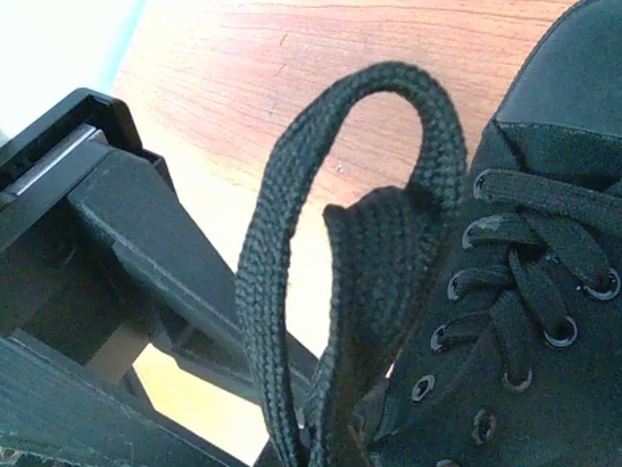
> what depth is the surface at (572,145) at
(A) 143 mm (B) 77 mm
(A) 143 mm
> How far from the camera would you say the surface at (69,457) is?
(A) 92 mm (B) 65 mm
(A) 92 mm
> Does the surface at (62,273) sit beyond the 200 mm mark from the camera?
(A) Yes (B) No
(B) No
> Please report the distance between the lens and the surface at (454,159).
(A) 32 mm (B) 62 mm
(B) 62 mm
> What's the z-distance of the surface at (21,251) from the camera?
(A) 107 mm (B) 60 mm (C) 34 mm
(A) 107 mm
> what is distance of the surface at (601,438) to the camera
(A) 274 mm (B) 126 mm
(B) 126 mm
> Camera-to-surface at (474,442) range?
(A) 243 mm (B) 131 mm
(B) 131 mm
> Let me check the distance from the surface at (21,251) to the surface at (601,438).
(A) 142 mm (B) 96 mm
(A) 142 mm
